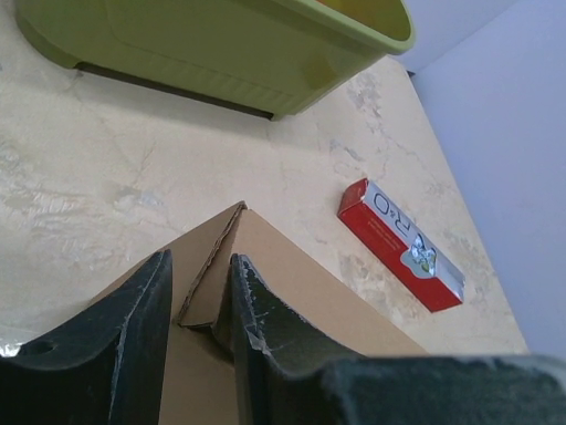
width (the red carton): 5.9 centimetres
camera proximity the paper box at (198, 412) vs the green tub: the paper box
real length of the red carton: 19.3 centimetres
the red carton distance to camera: 49.6 centimetres
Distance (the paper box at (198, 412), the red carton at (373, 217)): 39.0 centimetres
